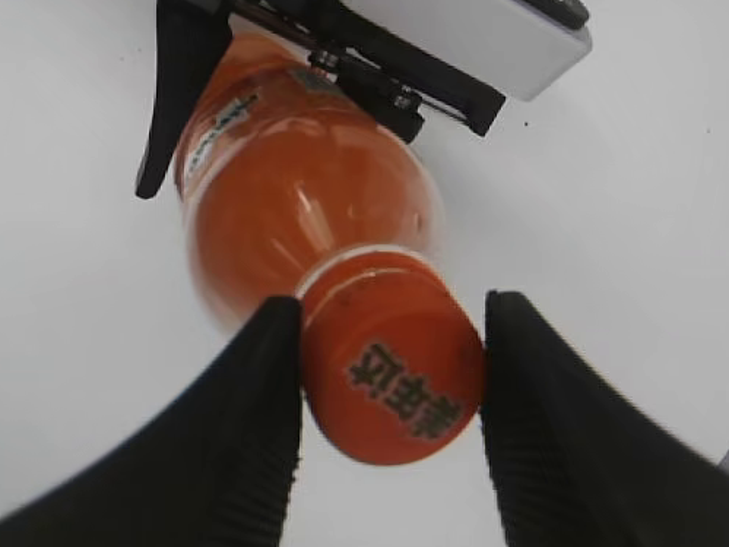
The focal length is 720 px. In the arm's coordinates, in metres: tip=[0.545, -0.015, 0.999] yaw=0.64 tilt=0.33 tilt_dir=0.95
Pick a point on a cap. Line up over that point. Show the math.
Cap: at (396, 372)
Going straight down, the gripper lands at: (395, 350)
Gap right in the image: about -0.003 m
Gap up in the image: about 0.002 m
Image right, in the arm's axes = (cos(yaw), sin(yaw)) = (cos(0.64), sin(0.64)) = (0.802, 0.597)
Image up, in the arm's axes = (-sin(yaw), cos(yaw)) = (-0.597, 0.802)
Move = gap right * image right + gap up * image up = -0.003 * (0.802, 0.597) + 0.002 * (-0.597, 0.802) = (-0.004, 0.000) m
New position = tip + move = (0.545, -0.015) + (-0.004, 0.000) = (0.541, -0.015) m
Distance to move = sqrt((-0.004)^2 + 0.000^2) = 0.004 m
Lined up to begin with (within 0.02 m)? 0.004 < 0.02, so yes
